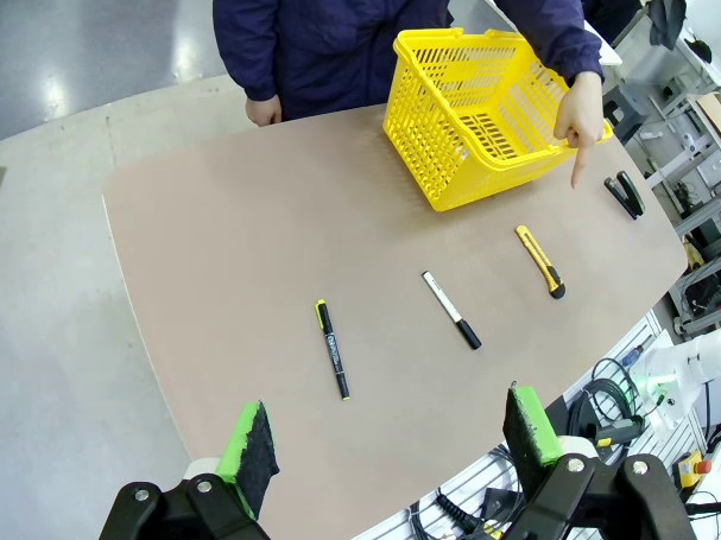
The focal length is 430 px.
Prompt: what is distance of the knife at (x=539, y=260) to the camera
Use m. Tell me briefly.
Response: The knife at (x=539, y=260) is at a depth of 0.709 meters.

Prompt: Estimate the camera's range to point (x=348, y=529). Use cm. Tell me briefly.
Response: The distance from the camera to point (x=348, y=529) is 46.1 centimeters.

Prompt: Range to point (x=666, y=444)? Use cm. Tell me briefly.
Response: Relative to the camera, point (x=666, y=444) sits at a depth of 83.6 centimeters.

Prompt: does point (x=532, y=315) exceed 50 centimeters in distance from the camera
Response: Yep

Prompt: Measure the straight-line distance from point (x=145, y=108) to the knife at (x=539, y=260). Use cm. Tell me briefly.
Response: Going straight from point (x=145, y=108) to the knife at (x=539, y=260) covers 170.1 centimeters.

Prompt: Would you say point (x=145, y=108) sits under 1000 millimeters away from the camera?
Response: Nope

